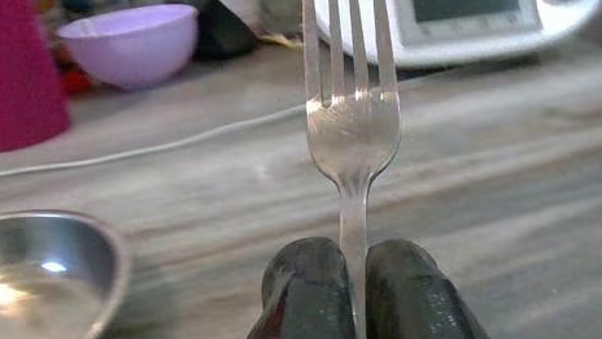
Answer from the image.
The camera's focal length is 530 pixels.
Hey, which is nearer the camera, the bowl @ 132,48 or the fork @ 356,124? the fork
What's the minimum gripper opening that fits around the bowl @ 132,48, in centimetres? 11.9 centimetres
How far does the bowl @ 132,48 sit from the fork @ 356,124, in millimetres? 439 millimetres
